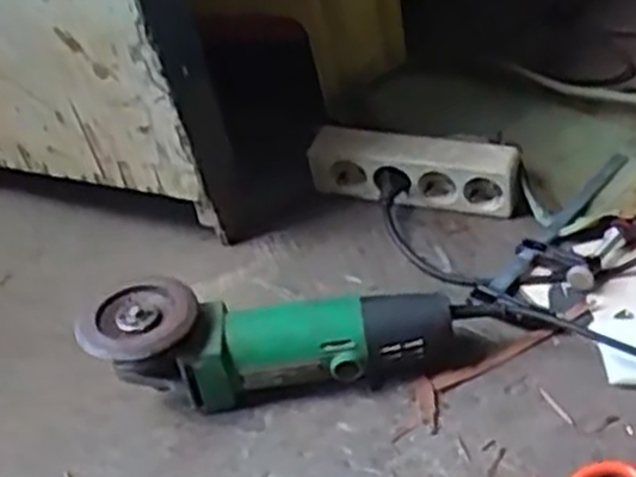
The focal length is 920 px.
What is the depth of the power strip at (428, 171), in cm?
86.6
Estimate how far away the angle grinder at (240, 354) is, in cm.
69.6
